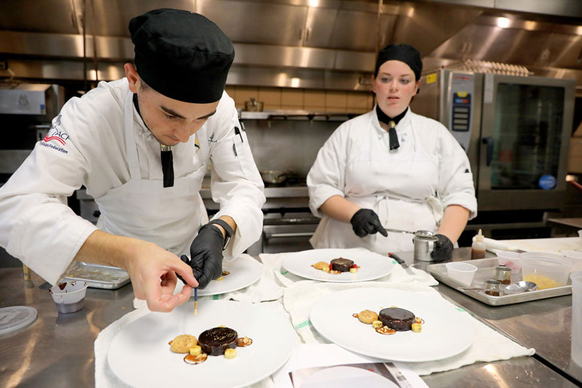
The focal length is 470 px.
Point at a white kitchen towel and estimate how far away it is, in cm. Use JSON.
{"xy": [475, 354], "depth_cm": 79.0}
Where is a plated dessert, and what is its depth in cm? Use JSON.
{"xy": [209, 344], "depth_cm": 77.1}
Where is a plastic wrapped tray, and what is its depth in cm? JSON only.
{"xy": [97, 275], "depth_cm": 108.1}
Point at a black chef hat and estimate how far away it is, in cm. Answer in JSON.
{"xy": [182, 54], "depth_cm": 87.1}
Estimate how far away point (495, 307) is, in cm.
97.5
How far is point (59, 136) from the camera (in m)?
0.979
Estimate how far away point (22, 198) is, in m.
0.877
